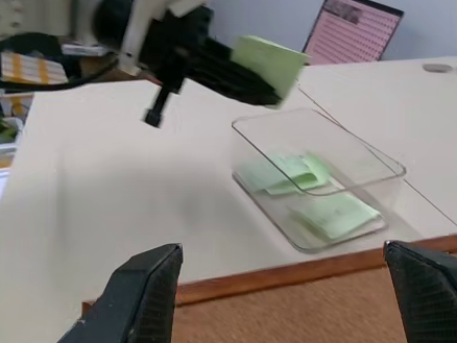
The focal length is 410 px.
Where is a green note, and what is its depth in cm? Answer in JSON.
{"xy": [280, 65], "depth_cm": 29.0}
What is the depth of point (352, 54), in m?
0.977
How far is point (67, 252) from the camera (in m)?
0.313
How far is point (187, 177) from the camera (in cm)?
40.6
